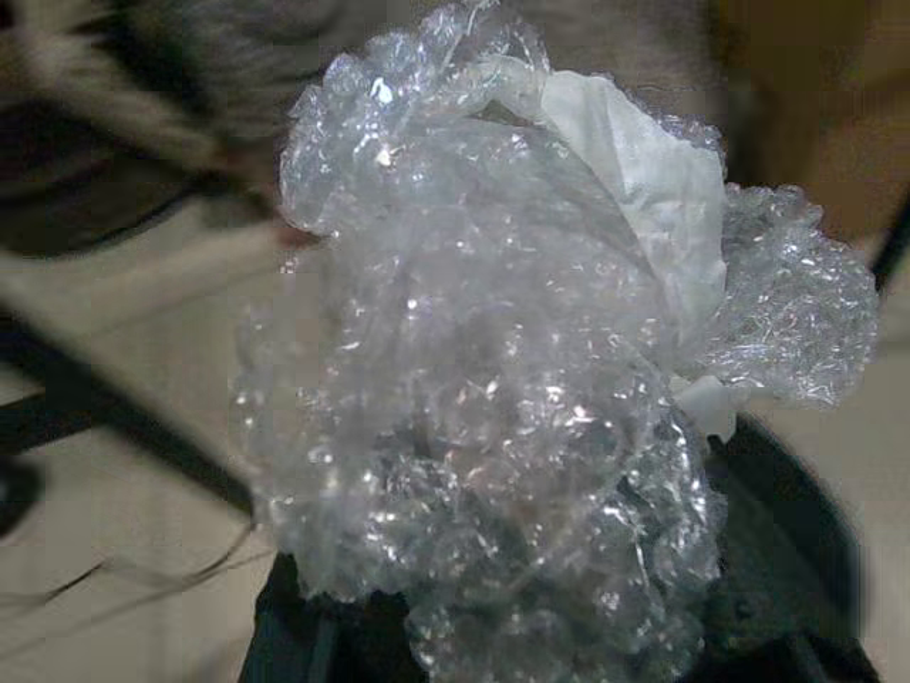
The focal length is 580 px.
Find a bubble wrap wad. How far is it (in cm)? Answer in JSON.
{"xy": [488, 458], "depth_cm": 6.4}
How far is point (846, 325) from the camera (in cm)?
10.2
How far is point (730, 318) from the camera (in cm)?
9.5
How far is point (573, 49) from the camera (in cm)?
57.3
